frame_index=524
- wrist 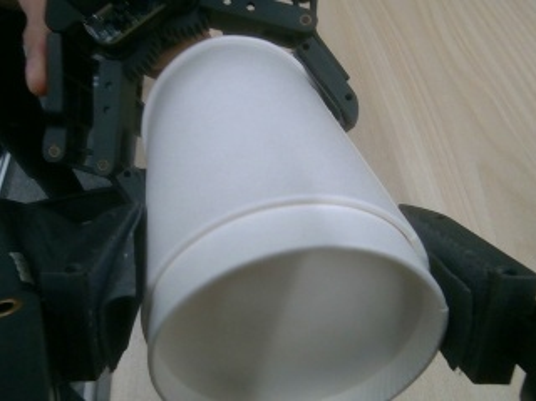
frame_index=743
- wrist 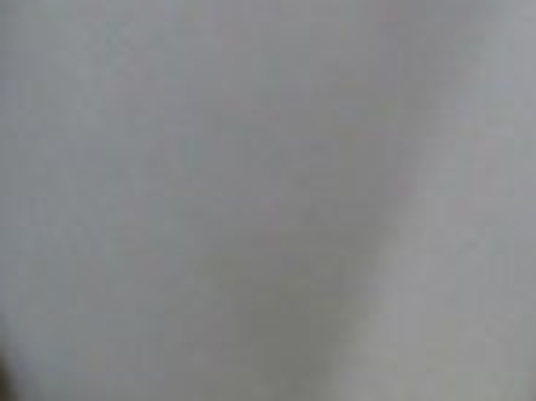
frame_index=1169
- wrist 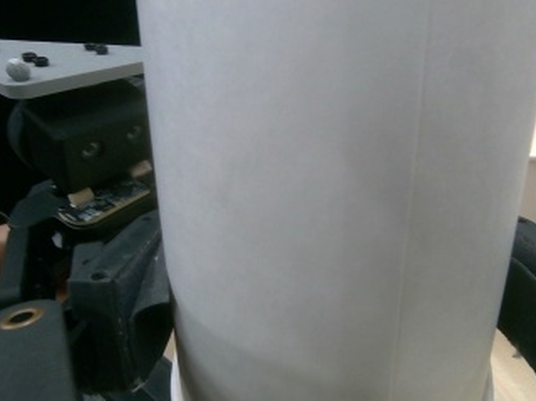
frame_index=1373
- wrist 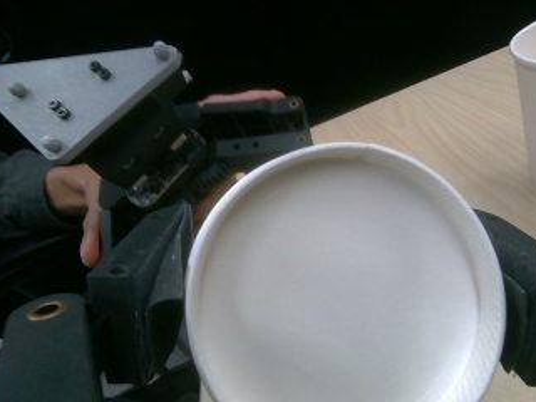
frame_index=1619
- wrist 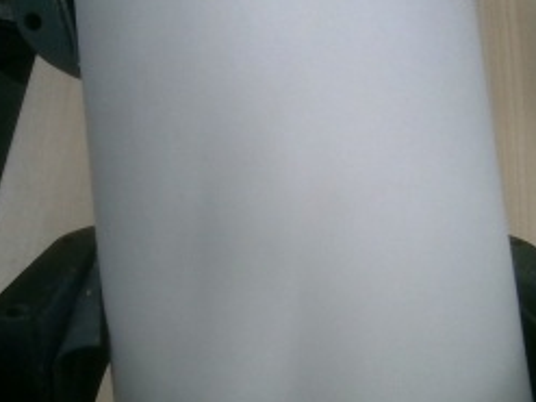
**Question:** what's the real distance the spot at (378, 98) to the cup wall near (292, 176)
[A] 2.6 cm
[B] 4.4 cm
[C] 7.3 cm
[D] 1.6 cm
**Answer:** [D] 1.6 cm

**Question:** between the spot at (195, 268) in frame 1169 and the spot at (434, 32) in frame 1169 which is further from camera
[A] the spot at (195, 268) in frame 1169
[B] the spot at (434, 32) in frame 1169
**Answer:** [A] the spot at (195, 268) in frame 1169

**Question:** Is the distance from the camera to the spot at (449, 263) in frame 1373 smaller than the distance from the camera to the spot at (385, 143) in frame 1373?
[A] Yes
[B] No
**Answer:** [A] Yes

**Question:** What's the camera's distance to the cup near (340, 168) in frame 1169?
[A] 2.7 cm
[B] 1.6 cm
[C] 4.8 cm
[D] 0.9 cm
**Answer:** [C] 4.8 cm

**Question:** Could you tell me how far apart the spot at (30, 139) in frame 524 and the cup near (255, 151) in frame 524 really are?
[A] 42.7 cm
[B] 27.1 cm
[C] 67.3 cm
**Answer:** [A] 42.7 cm

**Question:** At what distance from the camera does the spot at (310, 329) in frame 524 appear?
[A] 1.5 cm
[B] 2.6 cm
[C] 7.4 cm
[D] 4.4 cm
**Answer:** [C] 7.4 cm

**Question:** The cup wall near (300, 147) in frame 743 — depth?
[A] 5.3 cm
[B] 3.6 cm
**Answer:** [A] 5.3 cm

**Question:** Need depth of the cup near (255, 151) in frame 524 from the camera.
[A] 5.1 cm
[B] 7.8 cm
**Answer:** [B] 7.8 cm

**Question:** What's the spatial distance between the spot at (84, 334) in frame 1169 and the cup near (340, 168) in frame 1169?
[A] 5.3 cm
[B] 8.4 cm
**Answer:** [A] 5.3 cm

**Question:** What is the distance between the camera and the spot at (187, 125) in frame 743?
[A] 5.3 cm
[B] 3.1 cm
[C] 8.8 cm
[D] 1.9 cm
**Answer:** [A] 5.3 cm

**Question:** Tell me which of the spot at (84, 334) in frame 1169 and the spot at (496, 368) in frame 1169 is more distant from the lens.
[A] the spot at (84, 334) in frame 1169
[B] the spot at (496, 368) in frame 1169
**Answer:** [B] the spot at (496, 368) in frame 1169

